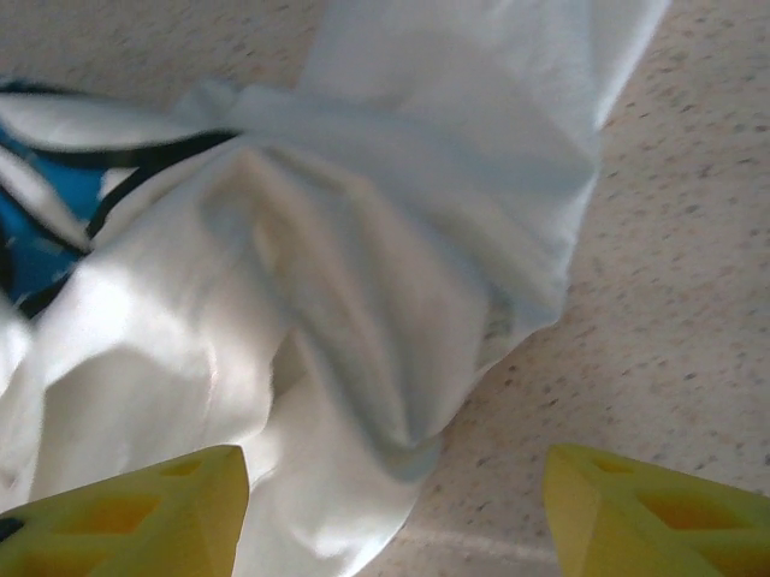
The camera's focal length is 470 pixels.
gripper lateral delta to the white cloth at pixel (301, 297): Left 2.9 cm
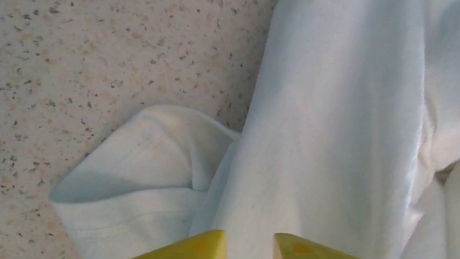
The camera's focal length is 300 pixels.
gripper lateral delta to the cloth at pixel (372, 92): Right 5.8 cm
